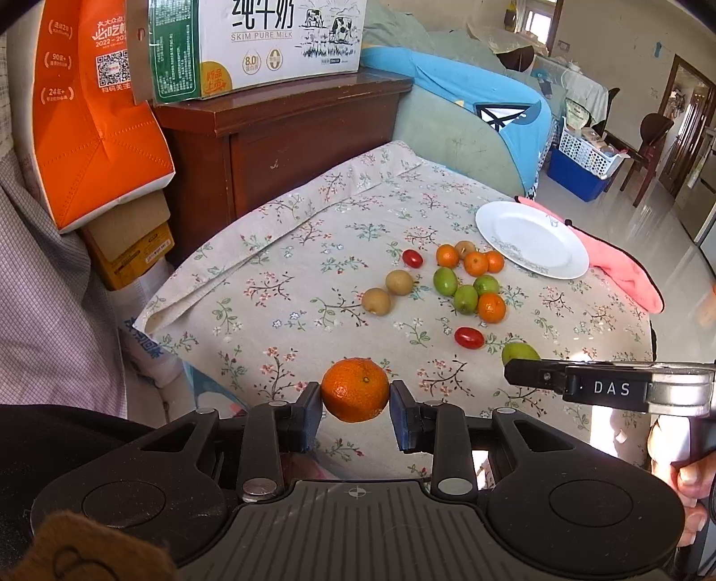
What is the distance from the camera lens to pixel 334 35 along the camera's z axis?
408 mm

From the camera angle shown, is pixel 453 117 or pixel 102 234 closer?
pixel 102 234

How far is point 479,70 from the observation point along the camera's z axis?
1.711 ft

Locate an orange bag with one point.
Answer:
(96, 116)

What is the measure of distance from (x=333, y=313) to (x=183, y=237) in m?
0.327

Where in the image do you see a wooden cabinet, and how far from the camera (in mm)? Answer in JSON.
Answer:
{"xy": [287, 134], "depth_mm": 391}

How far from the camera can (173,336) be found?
33.8 cm

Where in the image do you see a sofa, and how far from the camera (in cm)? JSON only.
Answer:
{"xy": [457, 116], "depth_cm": 59.6}

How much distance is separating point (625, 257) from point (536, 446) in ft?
1.908

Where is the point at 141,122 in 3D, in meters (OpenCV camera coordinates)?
(-0.266, -0.228, 0.296)

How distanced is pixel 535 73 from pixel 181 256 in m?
2.716

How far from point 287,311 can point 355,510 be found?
0.297 metres

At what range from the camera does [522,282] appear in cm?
42.3

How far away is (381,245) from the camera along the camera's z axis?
0.432 meters

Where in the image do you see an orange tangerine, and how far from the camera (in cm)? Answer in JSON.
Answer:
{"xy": [355, 389], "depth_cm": 14.1}

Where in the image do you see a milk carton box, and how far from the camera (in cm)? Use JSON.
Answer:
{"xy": [251, 45], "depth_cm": 30.3}

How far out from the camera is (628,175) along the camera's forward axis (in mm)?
2009

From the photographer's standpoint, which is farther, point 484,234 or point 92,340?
point 484,234

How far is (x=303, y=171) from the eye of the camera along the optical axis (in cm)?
46.4

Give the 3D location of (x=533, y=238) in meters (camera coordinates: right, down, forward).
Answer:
(0.296, -0.119, 0.506)

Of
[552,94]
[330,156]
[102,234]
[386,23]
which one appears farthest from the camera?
[552,94]

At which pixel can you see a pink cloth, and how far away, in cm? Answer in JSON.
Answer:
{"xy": [627, 273], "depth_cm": 45.9}

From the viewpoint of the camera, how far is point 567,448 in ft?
0.228
